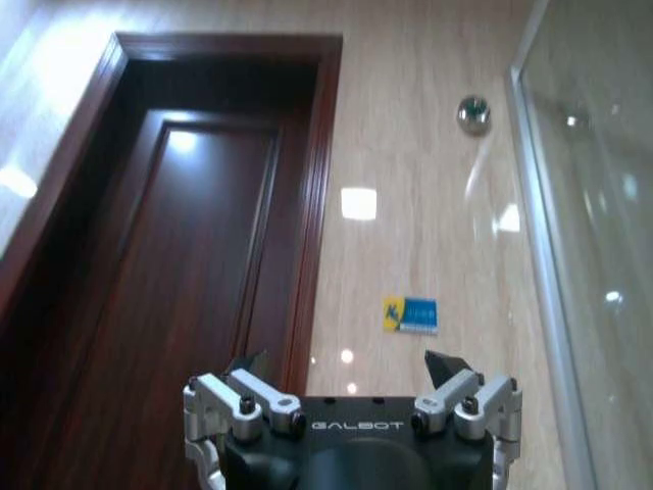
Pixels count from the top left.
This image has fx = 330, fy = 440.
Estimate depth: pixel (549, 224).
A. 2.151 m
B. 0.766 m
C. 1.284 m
B
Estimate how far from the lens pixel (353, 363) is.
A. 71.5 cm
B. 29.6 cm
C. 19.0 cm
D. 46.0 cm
A
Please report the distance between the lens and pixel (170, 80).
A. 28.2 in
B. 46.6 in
B
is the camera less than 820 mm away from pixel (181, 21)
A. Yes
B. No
B
